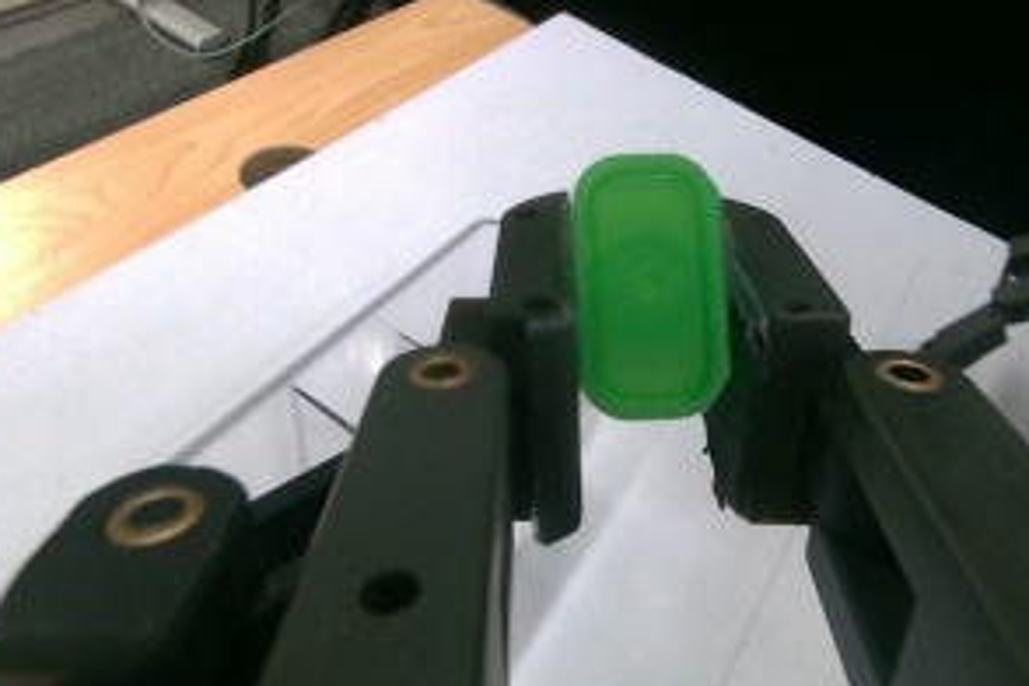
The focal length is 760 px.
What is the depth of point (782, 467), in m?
0.093
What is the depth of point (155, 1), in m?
1.967
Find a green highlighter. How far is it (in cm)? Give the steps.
Pixel: (649, 218)
Edge pixels: (645, 154), (656, 416)
Size in pixels = √((656 − 645)² + (416 − 154)²) = 262 px
Actual size ≈ 3.4 cm
Distance from the camera = focal length × actual size / size in pixels = 760 × 3.4 / 262 = 9.9 cm
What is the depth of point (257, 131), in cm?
47.4
